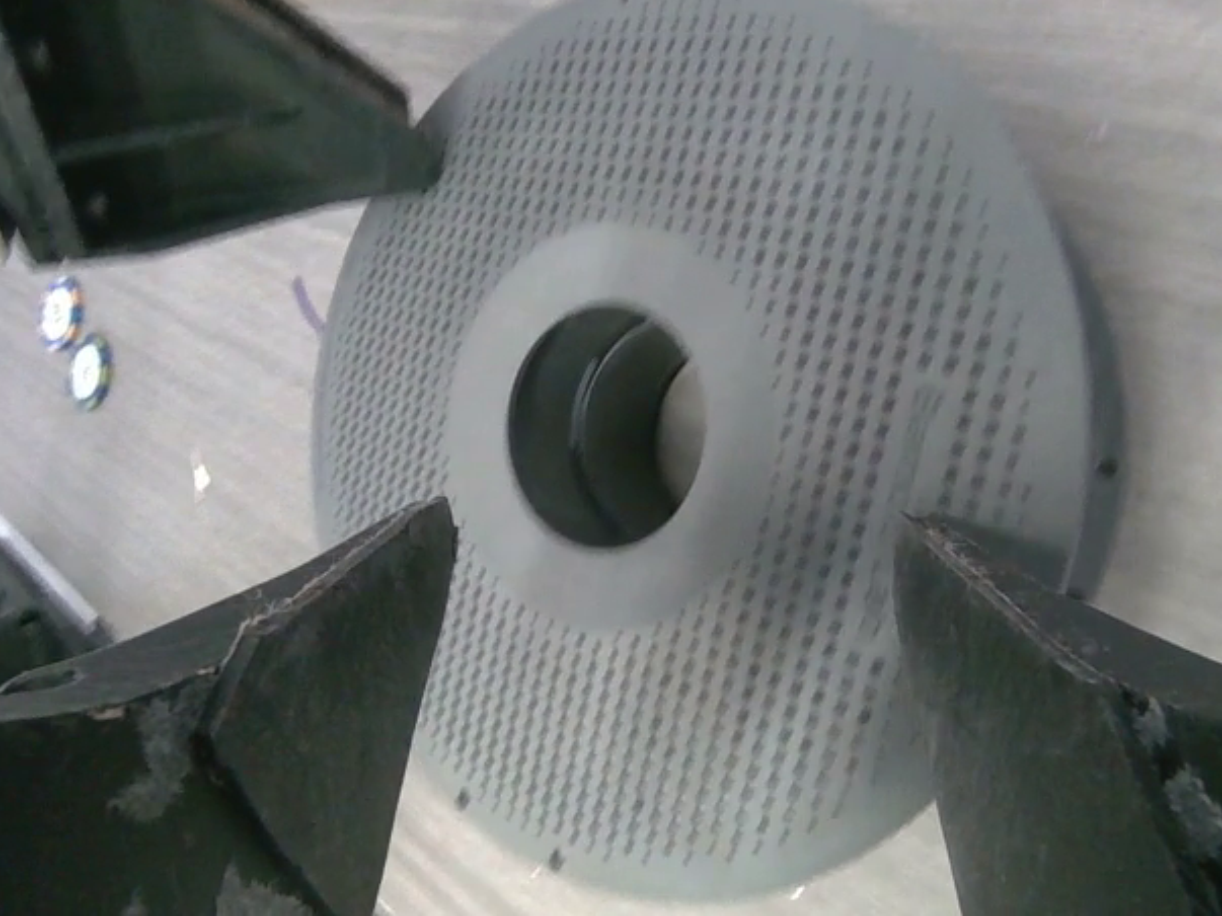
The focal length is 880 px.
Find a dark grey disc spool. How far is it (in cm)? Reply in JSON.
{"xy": [736, 195], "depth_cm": 17.4}
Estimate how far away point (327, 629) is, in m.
0.100
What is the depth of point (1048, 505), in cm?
14.0
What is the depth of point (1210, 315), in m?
0.187
